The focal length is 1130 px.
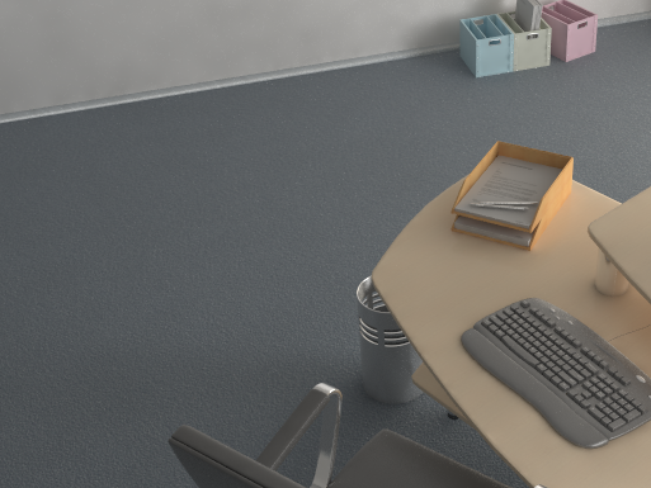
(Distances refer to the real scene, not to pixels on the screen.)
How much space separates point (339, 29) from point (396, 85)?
0.40 meters

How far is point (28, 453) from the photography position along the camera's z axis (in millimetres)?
3491

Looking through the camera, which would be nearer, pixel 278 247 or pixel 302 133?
pixel 278 247

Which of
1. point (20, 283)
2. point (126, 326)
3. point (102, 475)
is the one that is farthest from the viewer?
point (20, 283)

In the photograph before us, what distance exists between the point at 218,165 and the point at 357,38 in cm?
109

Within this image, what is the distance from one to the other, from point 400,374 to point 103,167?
6.46 ft

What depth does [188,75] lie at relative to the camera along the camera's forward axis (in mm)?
5362

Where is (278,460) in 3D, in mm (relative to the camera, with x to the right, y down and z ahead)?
(-98, 456, 2371)

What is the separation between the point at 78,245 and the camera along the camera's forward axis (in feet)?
14.4

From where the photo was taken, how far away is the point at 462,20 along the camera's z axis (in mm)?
5375

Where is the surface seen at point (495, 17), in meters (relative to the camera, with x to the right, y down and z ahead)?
(0.82, -1.10, 5.41)

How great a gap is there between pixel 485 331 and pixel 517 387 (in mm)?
198

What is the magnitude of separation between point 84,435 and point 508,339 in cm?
154

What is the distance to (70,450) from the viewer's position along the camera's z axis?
11.4 ft

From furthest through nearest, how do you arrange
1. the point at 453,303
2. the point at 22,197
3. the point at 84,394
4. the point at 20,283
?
the point at 22,197, the point at 20,283, the point at 84,394, the point at 453,303

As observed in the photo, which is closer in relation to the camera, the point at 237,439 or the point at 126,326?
the point at 237,439

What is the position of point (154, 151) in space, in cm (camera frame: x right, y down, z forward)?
(-75, -41, 495)

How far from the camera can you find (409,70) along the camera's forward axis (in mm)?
5413

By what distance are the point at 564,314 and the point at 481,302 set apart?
21cm

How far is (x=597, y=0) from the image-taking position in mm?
5601

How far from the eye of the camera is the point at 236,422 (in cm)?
353

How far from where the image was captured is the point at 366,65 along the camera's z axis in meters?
5.49

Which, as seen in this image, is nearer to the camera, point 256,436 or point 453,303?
point 453,303
